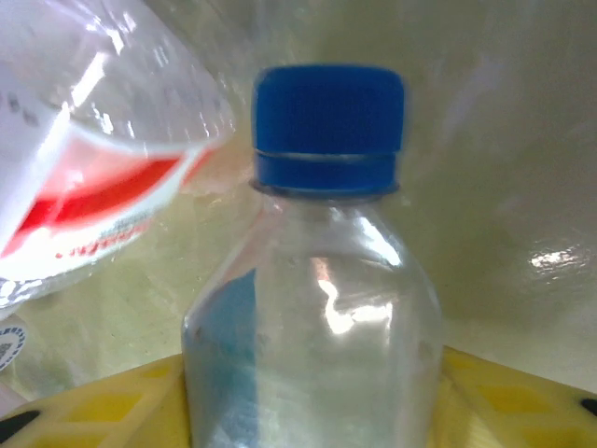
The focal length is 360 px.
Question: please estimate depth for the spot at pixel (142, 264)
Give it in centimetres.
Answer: 14.1 centimetres

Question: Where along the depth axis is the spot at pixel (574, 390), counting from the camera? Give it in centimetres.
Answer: 6.6 centimetres

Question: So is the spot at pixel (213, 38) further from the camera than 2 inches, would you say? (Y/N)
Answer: Y

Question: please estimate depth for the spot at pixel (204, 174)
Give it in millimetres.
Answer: 119 millimetres

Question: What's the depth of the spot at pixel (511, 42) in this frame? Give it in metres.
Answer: 0.082 metres

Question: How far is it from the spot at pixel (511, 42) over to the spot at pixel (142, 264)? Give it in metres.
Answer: 0.137 metres

